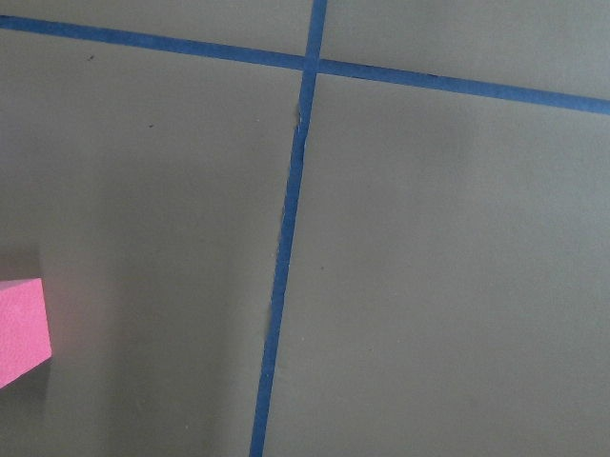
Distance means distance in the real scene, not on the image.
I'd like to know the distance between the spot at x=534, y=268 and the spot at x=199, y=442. About 28.7 centimetres
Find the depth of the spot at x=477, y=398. About 33.8 centimetres
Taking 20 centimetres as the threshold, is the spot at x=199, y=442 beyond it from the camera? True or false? True
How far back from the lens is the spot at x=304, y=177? About 32.5 centimetres
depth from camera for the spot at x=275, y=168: About 32.4 centimetres
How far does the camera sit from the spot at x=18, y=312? About 30.4 centimetres
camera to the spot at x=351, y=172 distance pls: About 32.5 centimetres
